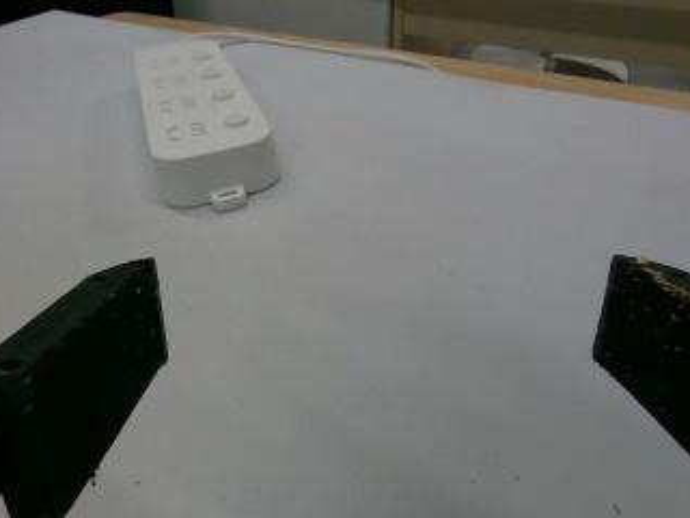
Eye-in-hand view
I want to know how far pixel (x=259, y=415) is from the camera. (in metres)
0.163 metres
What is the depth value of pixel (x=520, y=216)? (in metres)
0.247 metres
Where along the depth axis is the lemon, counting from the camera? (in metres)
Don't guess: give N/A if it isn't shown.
N/A
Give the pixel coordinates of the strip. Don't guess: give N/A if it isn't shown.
(x=197, y=113)
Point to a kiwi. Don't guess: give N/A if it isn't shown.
N/A
